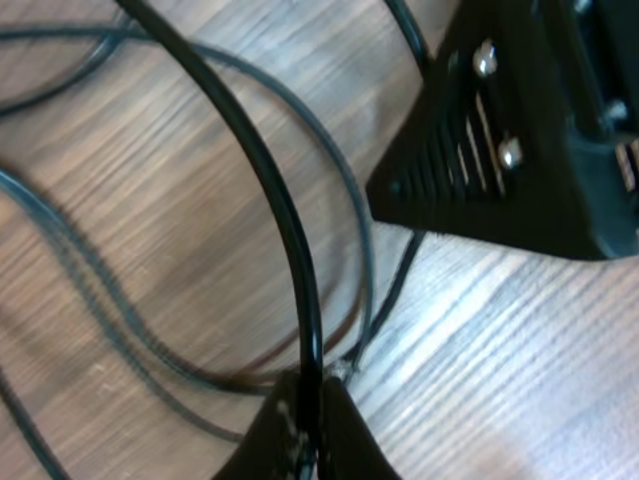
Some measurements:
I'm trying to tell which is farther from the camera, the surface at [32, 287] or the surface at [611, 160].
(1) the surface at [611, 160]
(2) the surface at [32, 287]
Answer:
(2)
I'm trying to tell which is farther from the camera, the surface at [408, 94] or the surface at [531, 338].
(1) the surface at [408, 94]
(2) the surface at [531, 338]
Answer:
(2)
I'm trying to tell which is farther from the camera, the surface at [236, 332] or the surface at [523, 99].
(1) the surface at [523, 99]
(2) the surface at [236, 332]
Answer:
(2)
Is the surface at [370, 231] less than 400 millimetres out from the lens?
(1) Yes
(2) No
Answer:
(1)
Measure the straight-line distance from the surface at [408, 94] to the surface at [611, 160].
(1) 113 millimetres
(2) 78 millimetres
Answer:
(1)
